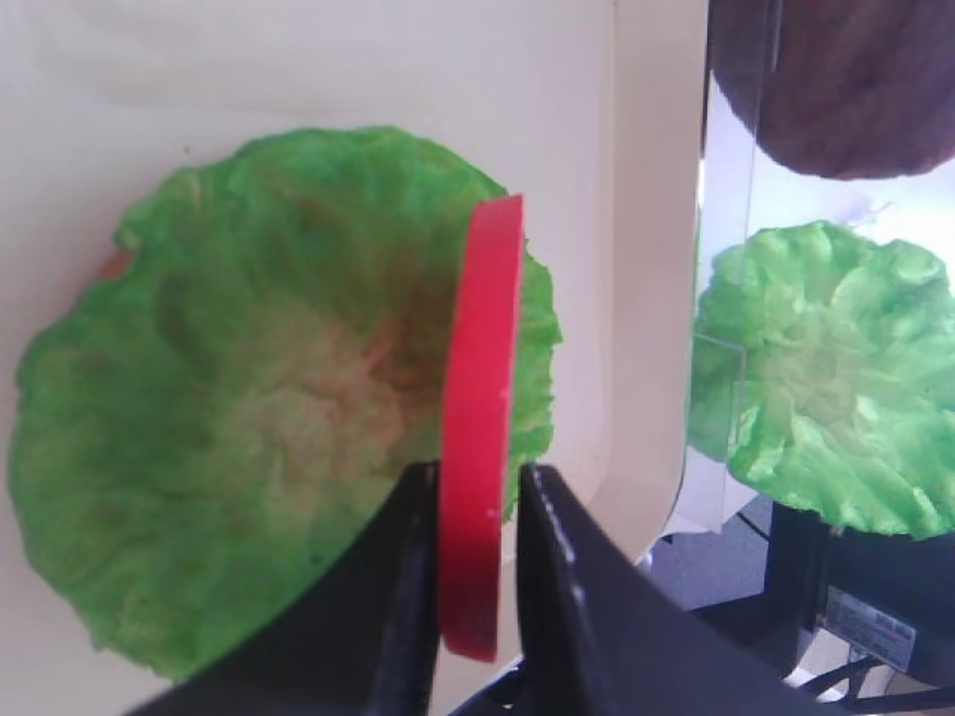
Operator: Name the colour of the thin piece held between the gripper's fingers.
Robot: Bright pinkish red
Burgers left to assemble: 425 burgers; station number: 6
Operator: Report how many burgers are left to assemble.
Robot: 425 burgers
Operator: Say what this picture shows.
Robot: A gripper holds a thin red piece above a green lettuce-like leaf on a white tray, with more food-like items to the right.
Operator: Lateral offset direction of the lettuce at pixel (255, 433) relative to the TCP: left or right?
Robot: That's left.
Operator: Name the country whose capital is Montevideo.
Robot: Montevideo is the capital of Uruguay.
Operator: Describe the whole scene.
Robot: A dark two-fingered gripper holds a thin red piece over a ruffled green leaf on a white tray. To the right, beyond the tray's edge, are another green leaf and a round brown item near some clear plastic. Dark equipment and cables can be seen in the lower right corner.
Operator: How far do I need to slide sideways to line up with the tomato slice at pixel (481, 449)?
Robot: Around 0.1 centimeters left.
